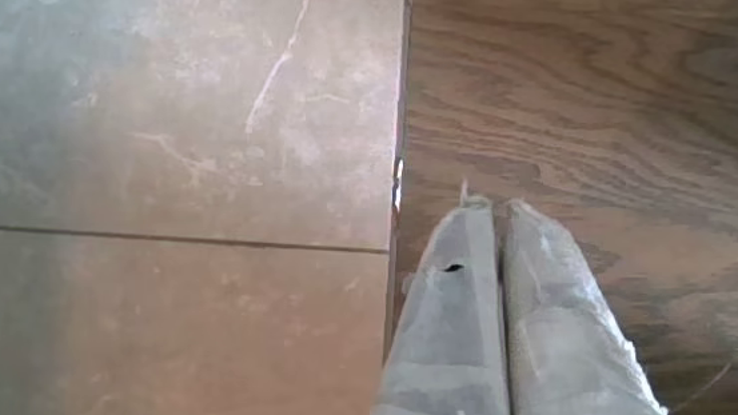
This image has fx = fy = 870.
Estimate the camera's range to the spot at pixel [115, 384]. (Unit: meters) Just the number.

0.60

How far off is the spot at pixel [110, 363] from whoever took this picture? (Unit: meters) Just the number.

0.60

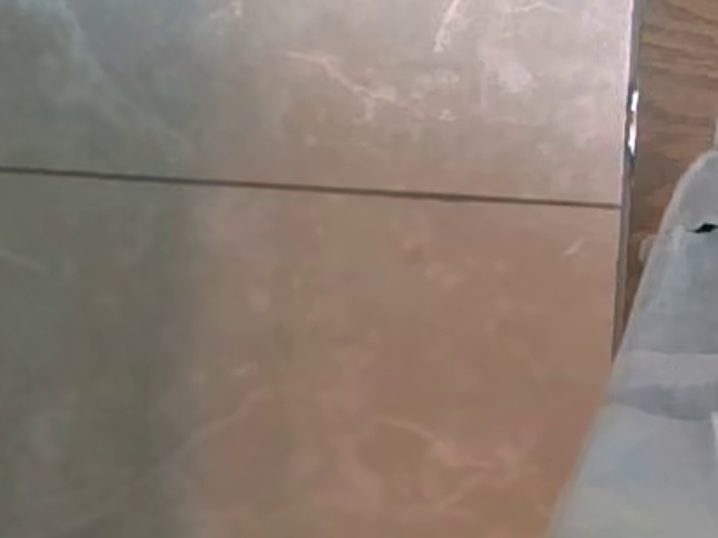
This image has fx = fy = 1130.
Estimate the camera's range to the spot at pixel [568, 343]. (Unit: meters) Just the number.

0.59

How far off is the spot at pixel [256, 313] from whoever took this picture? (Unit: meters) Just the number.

0.63

